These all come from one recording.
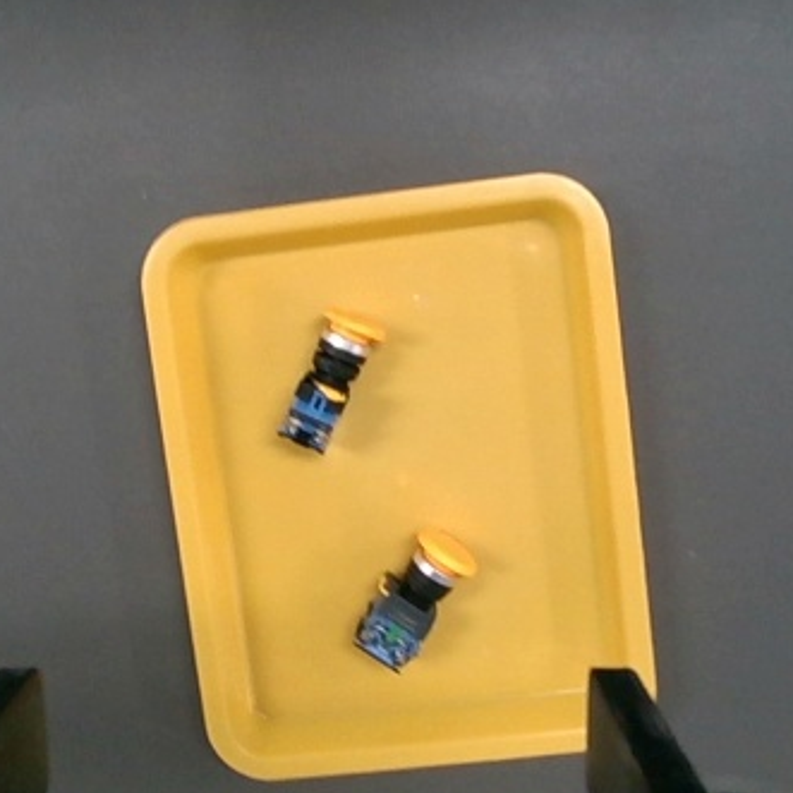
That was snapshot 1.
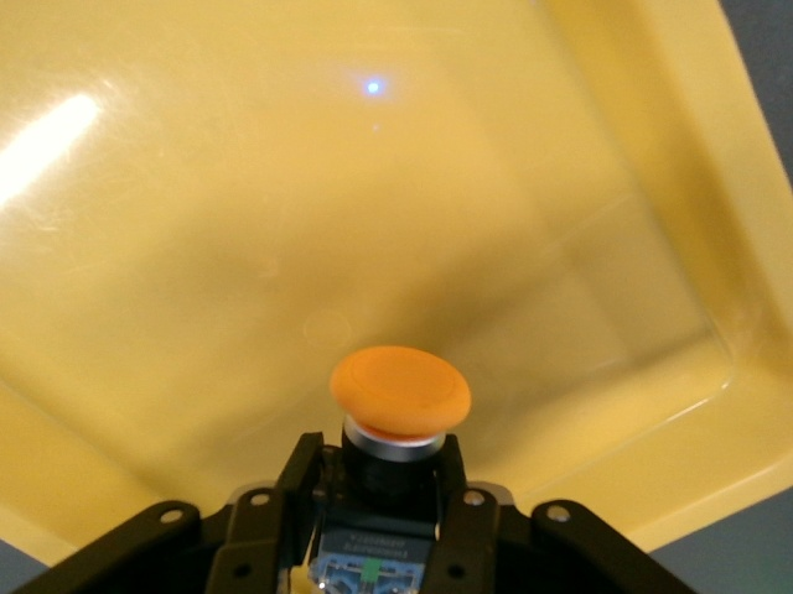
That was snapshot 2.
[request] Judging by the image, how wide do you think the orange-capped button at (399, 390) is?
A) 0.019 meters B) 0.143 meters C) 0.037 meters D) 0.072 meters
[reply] C
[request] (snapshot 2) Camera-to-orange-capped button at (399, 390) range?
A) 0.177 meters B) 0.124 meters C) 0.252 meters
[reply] B
